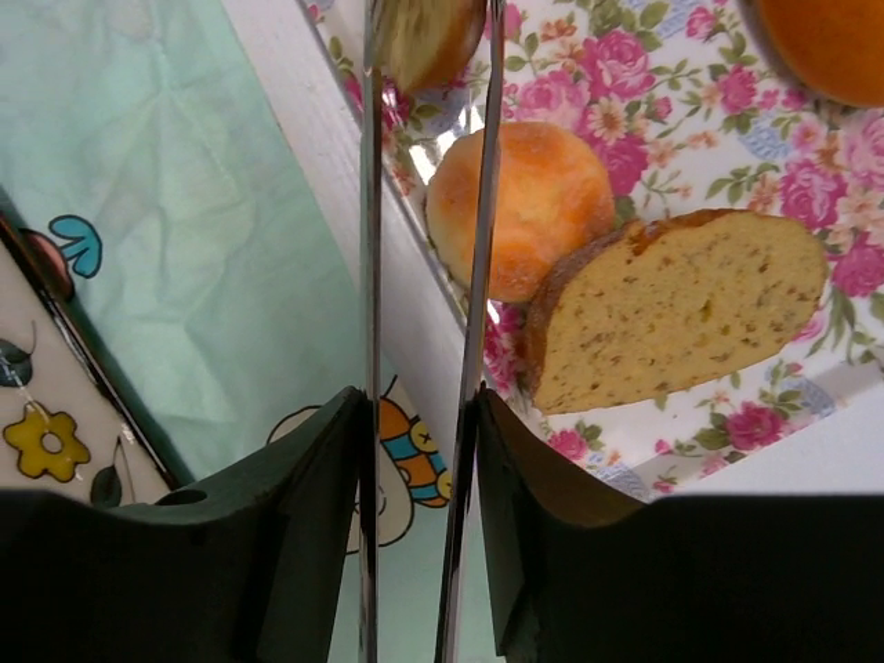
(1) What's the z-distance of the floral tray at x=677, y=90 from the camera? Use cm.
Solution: 21.4
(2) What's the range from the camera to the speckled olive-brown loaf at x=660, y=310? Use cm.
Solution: 18.4
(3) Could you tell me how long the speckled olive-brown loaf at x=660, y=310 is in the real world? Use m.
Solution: 0.110
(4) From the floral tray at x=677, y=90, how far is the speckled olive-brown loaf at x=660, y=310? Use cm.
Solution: 9.6
